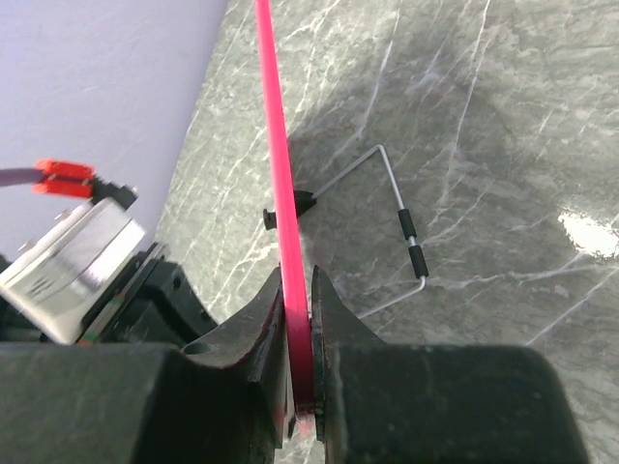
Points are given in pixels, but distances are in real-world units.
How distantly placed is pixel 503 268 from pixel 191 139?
628 millimetres

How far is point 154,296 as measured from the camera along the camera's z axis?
20.4 cm

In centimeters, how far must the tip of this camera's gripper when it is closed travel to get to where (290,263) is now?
3.6

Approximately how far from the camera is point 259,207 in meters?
0.516

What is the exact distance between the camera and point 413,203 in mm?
333

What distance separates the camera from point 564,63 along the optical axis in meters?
0.259

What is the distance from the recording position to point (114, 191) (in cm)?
17.3

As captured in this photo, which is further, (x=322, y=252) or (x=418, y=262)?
(x=322, y=252)

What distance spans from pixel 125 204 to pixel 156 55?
646mm

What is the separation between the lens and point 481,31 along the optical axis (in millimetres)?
310

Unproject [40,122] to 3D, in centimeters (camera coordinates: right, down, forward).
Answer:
(-47.6, -18.6, 64.5)

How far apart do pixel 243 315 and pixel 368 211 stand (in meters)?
0.286

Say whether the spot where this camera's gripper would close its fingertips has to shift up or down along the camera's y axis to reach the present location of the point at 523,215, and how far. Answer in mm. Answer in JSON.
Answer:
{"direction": "up", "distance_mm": 29}

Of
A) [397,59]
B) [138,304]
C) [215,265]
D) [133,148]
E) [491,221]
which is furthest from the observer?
[133,148]

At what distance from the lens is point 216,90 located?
2.225 feet

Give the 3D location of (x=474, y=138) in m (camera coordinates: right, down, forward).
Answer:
(0.125, -0.073, 0.300)

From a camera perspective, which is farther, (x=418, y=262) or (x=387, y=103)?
(x=387, y=103)

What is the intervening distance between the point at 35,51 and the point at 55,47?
30 millimetres

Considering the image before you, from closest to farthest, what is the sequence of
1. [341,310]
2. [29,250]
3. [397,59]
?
[341,310] < [29,250] < [397,59]

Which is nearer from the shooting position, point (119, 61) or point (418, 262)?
point (418, 262)

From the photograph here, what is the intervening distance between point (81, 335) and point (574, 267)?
0.927ft

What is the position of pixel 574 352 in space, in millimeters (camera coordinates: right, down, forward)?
(158, 75, 230)

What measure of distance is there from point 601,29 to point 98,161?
30.11 inches

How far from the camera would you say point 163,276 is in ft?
0.685

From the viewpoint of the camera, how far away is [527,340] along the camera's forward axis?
0.251 meters

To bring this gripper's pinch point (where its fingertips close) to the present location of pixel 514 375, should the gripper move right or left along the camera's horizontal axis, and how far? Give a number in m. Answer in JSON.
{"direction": "right", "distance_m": 0.022}

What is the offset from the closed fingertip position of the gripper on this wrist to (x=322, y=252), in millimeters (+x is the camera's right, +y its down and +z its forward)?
(11, 5, 261)
